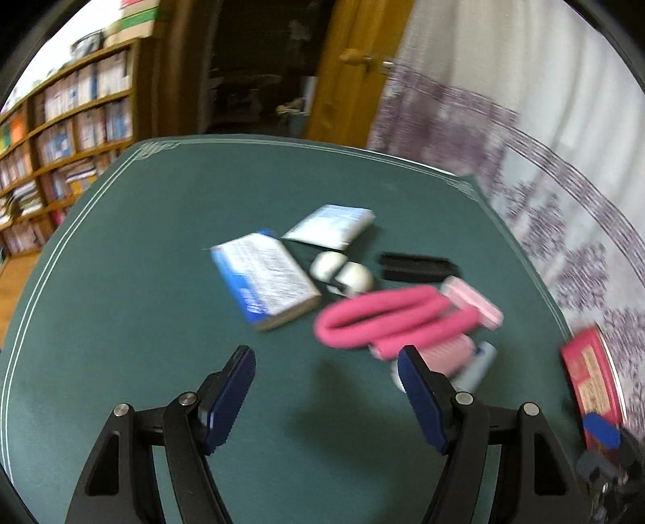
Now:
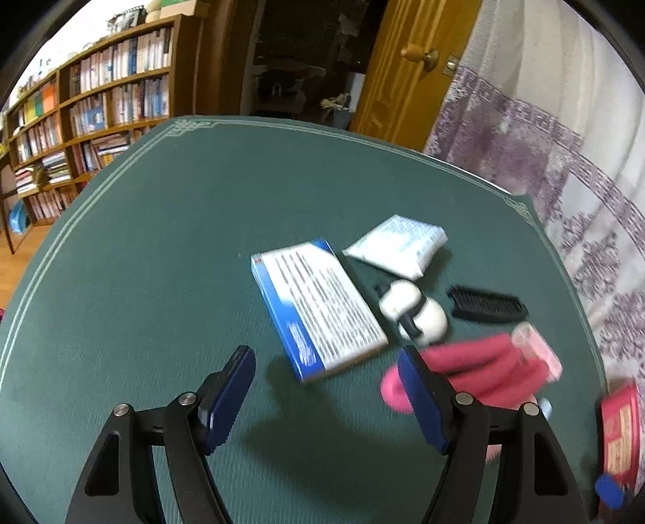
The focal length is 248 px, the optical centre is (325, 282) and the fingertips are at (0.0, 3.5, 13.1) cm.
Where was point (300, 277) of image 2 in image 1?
[249, 256]
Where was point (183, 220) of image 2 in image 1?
[156, 229]
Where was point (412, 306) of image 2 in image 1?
[336, 267]
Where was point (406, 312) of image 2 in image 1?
[333, 273]
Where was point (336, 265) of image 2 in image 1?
[278, 245]
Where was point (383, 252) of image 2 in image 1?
[314, 232]
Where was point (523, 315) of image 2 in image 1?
[454, 272]
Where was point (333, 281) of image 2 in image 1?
[275, 257]
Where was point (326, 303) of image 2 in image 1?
[270, 272]
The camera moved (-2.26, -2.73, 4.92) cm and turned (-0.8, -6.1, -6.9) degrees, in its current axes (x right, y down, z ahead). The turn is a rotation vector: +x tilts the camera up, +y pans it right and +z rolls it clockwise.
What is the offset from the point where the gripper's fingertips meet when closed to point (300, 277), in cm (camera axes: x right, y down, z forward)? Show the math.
Same point in image 1: (249, 256)
Lens distortion: small
Without the rotation = (249, 256) rotated by (0.8, 6.1, 6.9) degrees = (281, 246)
Shift in y = 246 − 277 = -31 px
Pixels from centre = 246 − 282 = -36 px
Depth = (focal length × move down − pixels from centre × move ahead) / shift = (248 × (-2.73) − (-36) × 4.92) / (-31) = (-677.04 − (-177.12)) / (-31) = -499.92 / (-31) = 16.1 cm
Right of the camera = (x − centre x) × depth / focal length = (300 − 325) × 16.1 / 248 = -1.6 cm
Down from the camera = (y − centre y) × depth / focal length = (277 − 282) × 16.1 / 248 = -0.3 cm
From the fingertips = (right, down, depth) − fingertips = (-1.6, -0.3, 16.1) − (0.0, 3.5, 13.1) = (-1.6, -3.8, 3.0) cm
Is that point where the fingertips would close? no
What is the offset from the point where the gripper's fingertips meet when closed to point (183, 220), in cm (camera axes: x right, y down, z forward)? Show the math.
Same point in image 1: (156, 229)
Lens distortion: too large to triangulate
Depth by eye ≈ 18.5 cm
Right of the camera ≈ -12.4 cm
Down from the camera ≈ -5.4 cm
From the fingertips = (right, down, depth) − fingertips = (-12.4, -5.4, 18.5) − (0.0, 3.5, 13.1) = (-12.4, -8.9, 5.4) cm
Is that point where the fingertips would close? no
